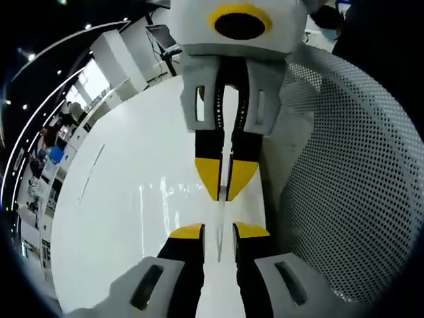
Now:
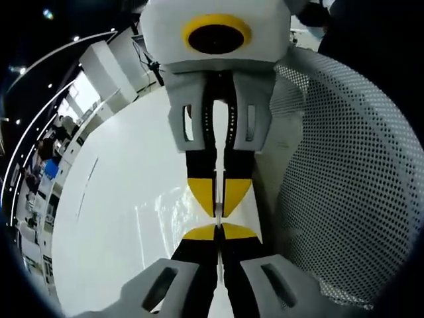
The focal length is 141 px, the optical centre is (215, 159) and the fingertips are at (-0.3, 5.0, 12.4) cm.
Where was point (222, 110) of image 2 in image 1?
[232, 98]
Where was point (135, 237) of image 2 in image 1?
[137, 221]
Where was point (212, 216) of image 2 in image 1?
[215, 200]
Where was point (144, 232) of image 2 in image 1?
[146, 216]
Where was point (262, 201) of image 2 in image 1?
[267, 198]
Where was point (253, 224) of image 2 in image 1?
[260, 222]
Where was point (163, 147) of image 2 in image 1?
[171, 134]
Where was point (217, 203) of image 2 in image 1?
[222, 186]
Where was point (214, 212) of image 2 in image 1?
[218, 195]
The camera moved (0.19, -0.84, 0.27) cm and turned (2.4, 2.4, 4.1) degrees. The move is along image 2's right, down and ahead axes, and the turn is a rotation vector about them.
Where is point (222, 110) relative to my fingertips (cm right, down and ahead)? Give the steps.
In image 1: (232, 98)
Lens distortion: small
Without the rotation = (232, 98) rotated by (-2.4, -2.4, -4.1) degrees = (222, 104)
Disparity in y = 104 - 110 = -6 px, too small to triangulate
Estimated depth ≈ 33.3 cm
Right of the camera ≈ 1.6 cm
Down from the camera ≈ -12.0 cm
Offset = (right, down, depth) - fingertips = (1.6, -12.0, 33.3) - (-0.3, 5.0, 12.4) = (1.9, -17.0, 20.9) cm
Between the fingers? no
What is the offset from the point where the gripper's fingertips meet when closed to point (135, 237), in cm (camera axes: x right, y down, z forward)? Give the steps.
In image 1: (137, 221)
Lens distortion: too large to triangulate
Estimated depth ≈ 19.9 cm
Right of the camera ≈ -14.8 cm
Down from the camera ≈ 14.4 cm
Offset = (right, down, depth) - fingertips = (-14.8, 14.4, 19.9) - (-0.3, 5.0, 12.4) = (-14.5, 9.4, 7.5) cm
Between the fingers? no
